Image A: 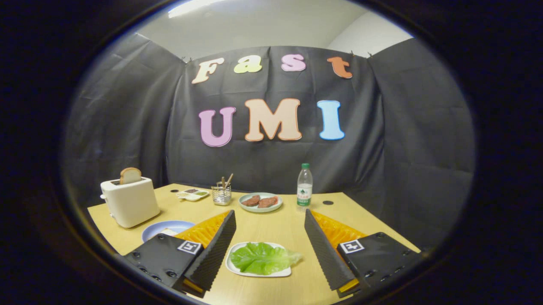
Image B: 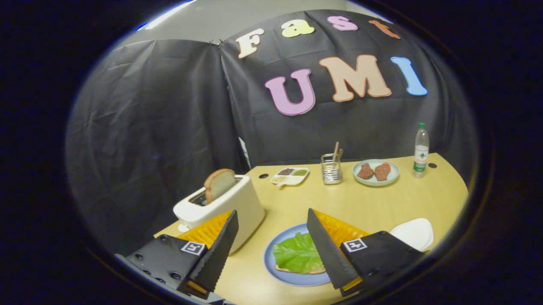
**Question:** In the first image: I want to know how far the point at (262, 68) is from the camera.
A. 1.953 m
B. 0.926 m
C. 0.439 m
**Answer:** B.

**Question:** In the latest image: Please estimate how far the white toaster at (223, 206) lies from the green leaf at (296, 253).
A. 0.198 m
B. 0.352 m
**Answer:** A.

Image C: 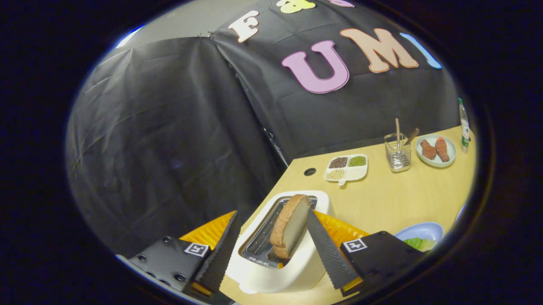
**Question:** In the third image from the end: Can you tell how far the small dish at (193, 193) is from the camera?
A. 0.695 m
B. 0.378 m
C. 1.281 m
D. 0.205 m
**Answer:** A.

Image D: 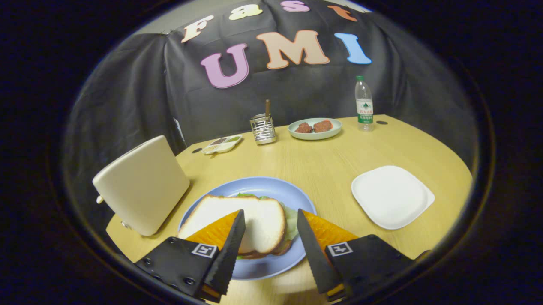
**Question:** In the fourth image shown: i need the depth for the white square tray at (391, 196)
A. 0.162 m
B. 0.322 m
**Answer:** A.

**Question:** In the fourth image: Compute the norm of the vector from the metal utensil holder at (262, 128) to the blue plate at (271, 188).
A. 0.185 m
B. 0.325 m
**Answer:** B.

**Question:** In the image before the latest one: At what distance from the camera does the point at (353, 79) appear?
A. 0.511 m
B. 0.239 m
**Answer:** A.

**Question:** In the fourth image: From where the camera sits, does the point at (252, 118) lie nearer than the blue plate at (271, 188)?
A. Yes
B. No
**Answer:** B.

